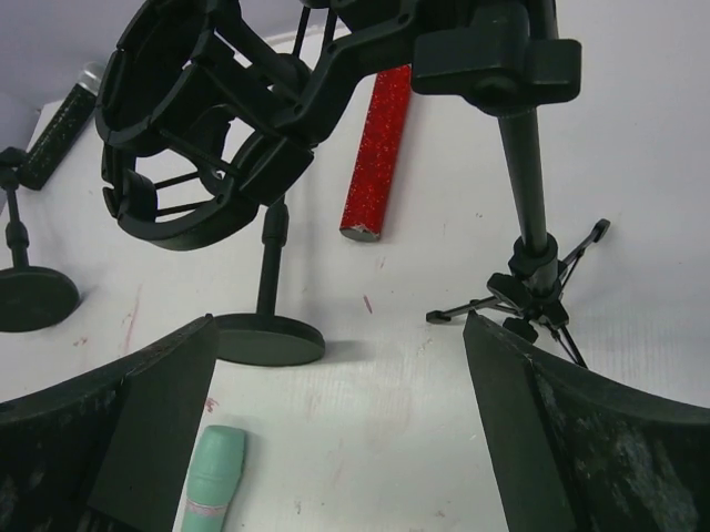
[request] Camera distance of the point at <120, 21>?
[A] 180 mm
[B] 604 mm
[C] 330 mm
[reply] B
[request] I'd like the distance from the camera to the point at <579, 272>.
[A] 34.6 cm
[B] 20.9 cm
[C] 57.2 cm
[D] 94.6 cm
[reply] A
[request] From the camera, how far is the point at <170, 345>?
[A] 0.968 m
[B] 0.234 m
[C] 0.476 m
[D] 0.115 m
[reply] D
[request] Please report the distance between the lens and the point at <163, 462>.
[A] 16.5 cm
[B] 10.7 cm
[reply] B
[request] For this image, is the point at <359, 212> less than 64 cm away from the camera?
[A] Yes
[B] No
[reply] A
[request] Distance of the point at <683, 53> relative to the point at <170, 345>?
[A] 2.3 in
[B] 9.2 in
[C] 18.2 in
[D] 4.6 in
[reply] C
